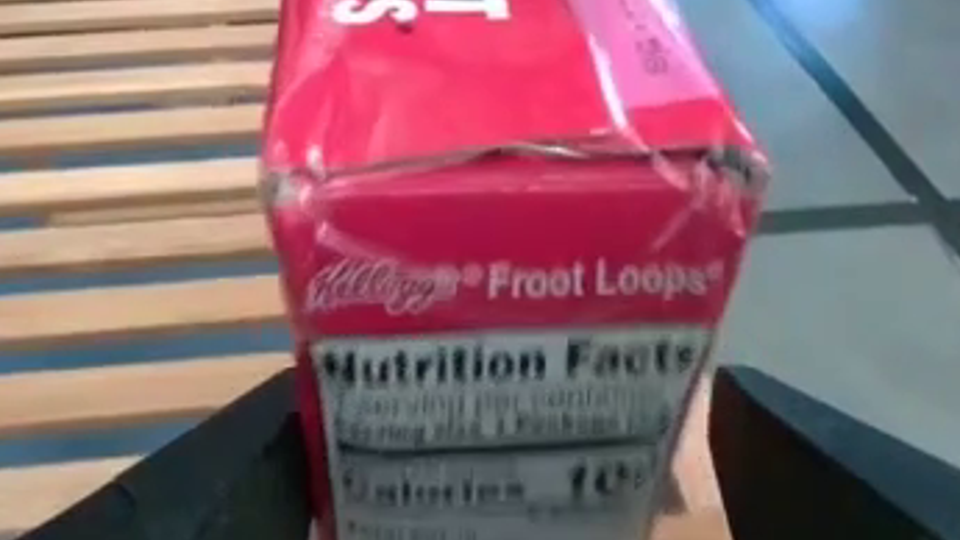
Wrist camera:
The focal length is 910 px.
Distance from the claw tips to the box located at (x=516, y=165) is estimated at 4.4 centimetres.
